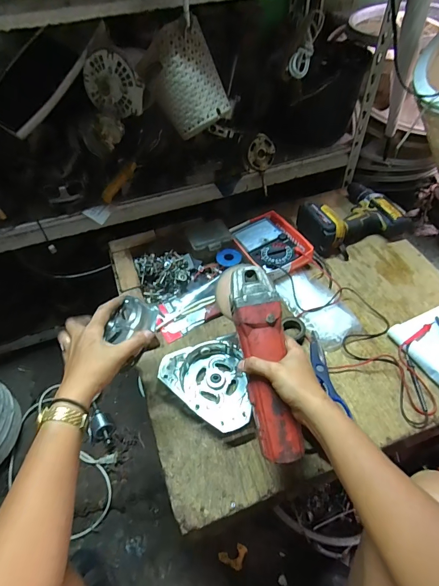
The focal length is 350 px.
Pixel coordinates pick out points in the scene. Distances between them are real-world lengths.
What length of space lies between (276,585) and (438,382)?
0.496 metres

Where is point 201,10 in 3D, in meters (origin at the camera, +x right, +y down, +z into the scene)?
(-0.043, -0.677, 0.849)

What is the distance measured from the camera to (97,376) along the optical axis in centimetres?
42.5

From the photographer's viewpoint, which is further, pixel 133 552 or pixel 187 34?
pixel 133 552

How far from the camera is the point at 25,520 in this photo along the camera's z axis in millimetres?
329

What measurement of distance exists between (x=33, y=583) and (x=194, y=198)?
72.6 centimetres

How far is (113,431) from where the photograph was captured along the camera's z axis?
0.871m

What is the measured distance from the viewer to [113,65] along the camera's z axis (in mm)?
691

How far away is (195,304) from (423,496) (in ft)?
1.580

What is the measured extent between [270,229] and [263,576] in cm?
70.7

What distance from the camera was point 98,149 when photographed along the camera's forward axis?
0.739 metres

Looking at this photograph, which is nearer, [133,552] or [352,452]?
[352,452]

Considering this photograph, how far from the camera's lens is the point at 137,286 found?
721 mm

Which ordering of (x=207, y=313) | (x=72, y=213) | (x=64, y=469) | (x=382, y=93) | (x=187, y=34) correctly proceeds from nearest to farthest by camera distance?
(x=64, y=469) < (x=187, y=34) < (x=207, y=313) < (x=72, y=213) < (x=382, y=93)

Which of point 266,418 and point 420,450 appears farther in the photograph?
point 420,450

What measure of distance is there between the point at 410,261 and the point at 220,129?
51.8 centimetres

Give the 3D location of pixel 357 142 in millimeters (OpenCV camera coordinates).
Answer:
(353, -384, 905)

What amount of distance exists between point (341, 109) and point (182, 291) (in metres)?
0.599

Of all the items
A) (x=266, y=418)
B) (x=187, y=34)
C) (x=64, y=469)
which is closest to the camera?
(x=64, y=469)

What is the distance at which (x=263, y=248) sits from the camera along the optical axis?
77.0 cm

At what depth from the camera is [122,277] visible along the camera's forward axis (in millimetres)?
741

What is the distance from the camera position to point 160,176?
0.834m

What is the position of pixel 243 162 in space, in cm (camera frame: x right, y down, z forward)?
(5.7, -31.1, 84.6)
